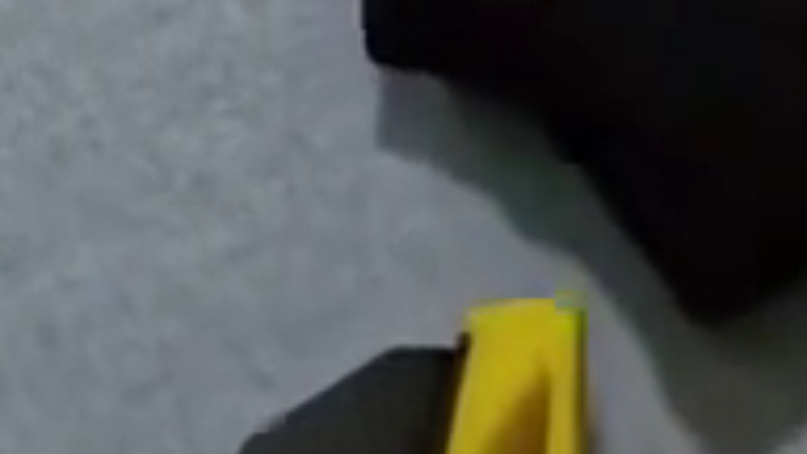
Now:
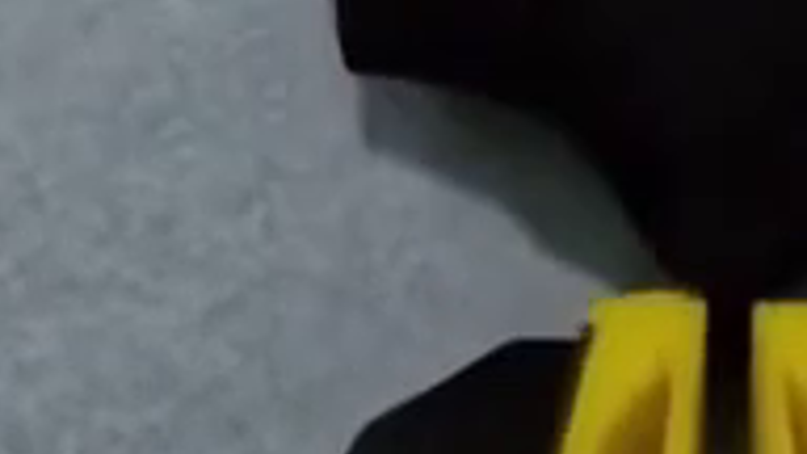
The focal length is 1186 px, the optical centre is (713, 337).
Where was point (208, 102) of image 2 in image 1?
[251, 86]
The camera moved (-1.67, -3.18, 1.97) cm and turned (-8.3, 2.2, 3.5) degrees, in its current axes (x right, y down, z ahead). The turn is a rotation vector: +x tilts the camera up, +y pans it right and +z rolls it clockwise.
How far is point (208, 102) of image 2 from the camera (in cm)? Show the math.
In image 1: (251, 86)
Lens distortion: too large to triangulate
Estimated depth ~ 16.9 cm
